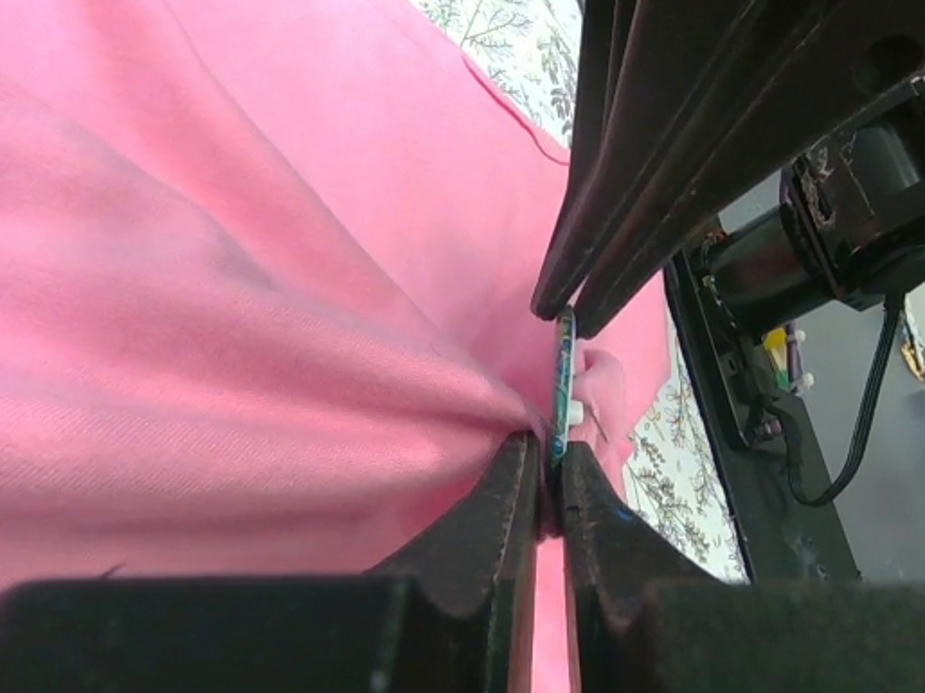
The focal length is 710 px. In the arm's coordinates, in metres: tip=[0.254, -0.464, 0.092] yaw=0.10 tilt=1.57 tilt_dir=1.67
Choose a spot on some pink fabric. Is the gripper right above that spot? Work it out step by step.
Pink fabric: pixel (276, 213)
Going straight down, the gripper lands at: (549, 450)
Offset right in the image ~ -0.058 m
Offset up in the image ~ 0.069 m
Image right, in the arm's axes = (cos(yaw), sin(yaw)) = (cos(0.10), sin(0.10)) = (0.995, 0.100)
Image up, in the arm's axes = (-sin(yaw), cos(yaw)) = (-0.100, 0.995)
Move = offset right * image right + offset up * image up = -0.058 * (0.995, 0.100) + 0.069 * (-0.100, 0.995) = (-0.065, 0.063) m
Target = tip + move = (0.254, -0.464) + (-0.065, 0.063) = (0.189, -0.401) m
Distance to move = sqrt((-0.065)**2 + 0.063**2) = 0.091 m
Lined up (within 0.02 m)? 0.091 >= 0.02, so no
